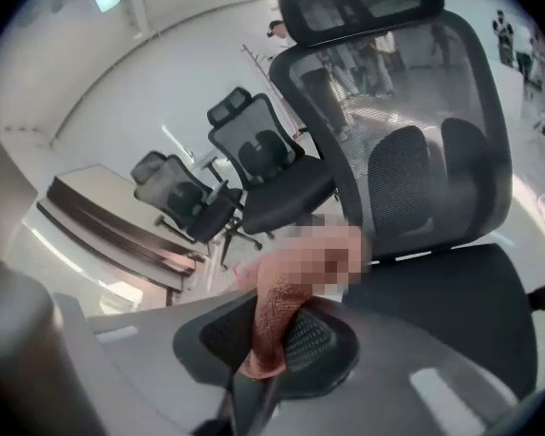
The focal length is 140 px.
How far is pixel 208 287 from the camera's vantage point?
4.145 ft

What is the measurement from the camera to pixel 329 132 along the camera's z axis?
0.860ft

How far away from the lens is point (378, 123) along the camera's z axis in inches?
8.32

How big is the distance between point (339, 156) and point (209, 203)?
1.894ft

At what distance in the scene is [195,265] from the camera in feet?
5.204

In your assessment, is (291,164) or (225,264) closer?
(291,164)

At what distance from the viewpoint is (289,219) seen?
0.632 m

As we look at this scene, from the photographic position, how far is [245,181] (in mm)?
1016

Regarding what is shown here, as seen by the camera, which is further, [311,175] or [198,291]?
[198,291]

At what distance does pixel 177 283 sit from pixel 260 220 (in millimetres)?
1540

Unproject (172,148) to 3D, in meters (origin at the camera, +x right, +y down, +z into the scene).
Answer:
(-1.366, -0.945, 1.634)

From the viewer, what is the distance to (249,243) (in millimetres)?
1323

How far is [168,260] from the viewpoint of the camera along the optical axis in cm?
135.3

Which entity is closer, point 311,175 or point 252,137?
point 311,175

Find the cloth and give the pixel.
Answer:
(275, 312)

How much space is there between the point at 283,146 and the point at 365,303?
96.3 centimetres

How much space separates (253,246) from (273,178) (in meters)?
0.631

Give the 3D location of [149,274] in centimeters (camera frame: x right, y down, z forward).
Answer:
(-131.9, 60.6, 121.4)
